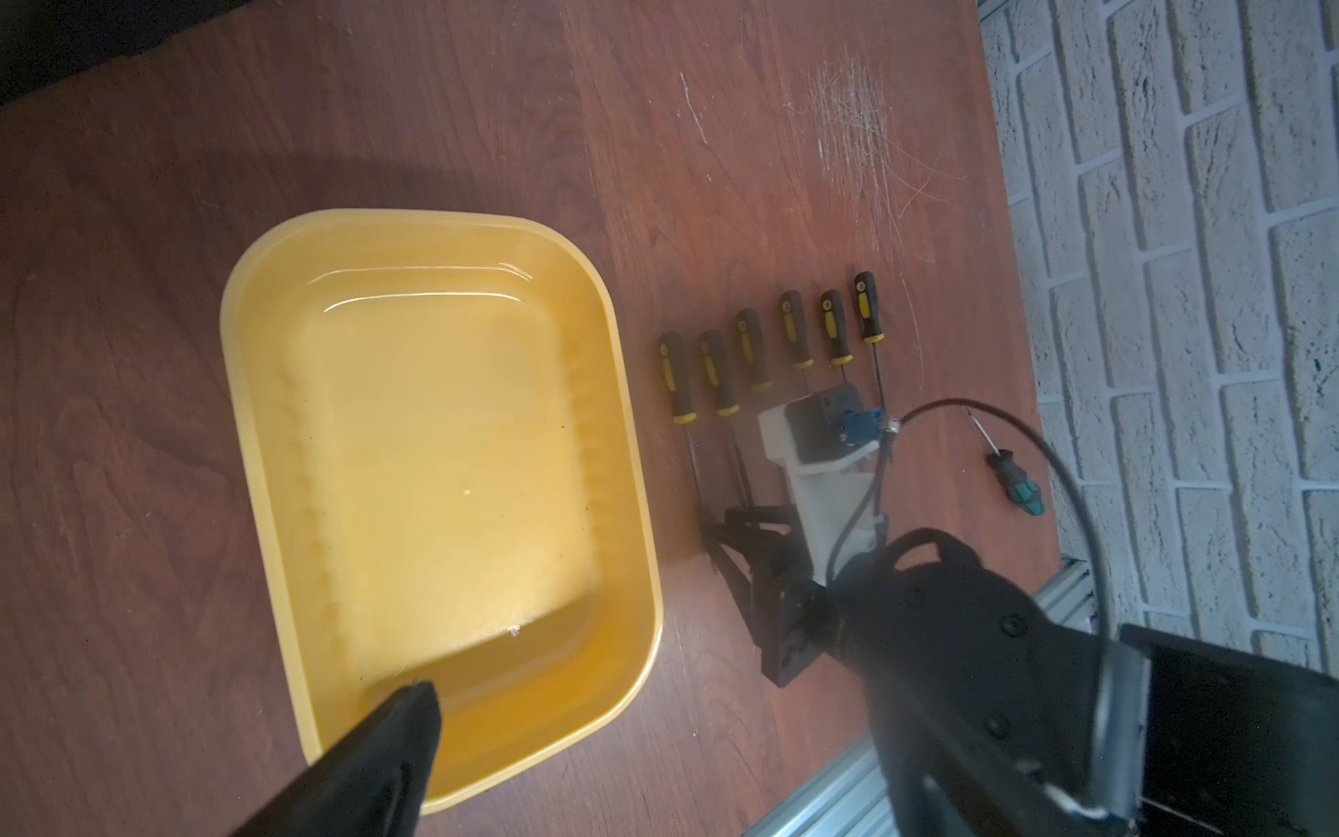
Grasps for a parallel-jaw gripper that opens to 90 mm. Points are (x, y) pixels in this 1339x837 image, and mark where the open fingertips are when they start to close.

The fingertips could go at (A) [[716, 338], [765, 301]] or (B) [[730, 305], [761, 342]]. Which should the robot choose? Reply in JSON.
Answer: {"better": "A", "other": "slips"}

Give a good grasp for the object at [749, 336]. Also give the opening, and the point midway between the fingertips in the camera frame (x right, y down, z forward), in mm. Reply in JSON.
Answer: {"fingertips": [[725, 347], [765, 316]], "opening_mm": 51, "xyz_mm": [69, -73, 382]}

